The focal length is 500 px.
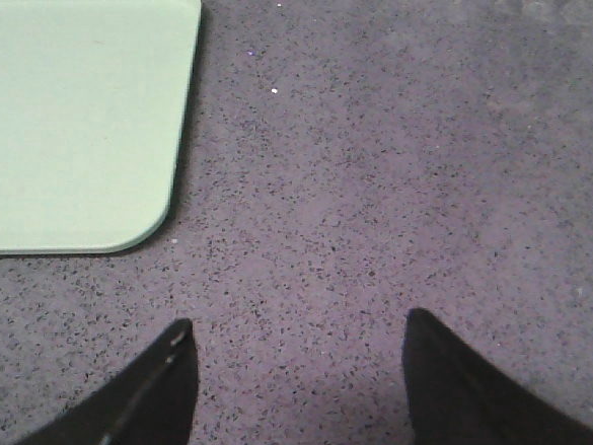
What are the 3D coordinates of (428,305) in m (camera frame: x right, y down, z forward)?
(0.072, 0.045, 0.275)

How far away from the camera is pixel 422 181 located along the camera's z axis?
12.72 inches

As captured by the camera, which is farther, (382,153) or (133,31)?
(133,31)

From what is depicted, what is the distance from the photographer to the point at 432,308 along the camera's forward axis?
10.76 inches

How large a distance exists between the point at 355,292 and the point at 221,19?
276mm

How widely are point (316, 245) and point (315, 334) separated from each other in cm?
5.5

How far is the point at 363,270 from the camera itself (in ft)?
0.94

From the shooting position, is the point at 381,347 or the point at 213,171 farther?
the point at 213,171

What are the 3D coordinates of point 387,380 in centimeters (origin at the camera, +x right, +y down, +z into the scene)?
(4.6, 7.9, 25.2)

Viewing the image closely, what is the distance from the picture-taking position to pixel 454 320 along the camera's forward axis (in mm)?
269

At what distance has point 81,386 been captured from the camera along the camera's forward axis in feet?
0.83

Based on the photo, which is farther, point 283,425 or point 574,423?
point 283,425

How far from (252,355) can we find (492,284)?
0.14 meters

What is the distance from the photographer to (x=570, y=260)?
0.950ft

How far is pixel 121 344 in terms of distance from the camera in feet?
0.87

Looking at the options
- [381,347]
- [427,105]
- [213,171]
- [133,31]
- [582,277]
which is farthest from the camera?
[133,31]

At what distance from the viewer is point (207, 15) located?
0.43 meters

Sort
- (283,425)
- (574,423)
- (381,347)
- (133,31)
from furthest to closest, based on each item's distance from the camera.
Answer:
(133,31)
(381,347)
(283,425)
(574,423)

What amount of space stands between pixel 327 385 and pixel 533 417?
18.8 cm

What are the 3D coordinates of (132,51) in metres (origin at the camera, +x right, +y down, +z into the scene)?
(-0.131, -0.137, 0.399)

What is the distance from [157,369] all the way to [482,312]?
0.731 feet

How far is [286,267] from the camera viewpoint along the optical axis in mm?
289

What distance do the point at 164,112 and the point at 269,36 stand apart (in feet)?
0.38
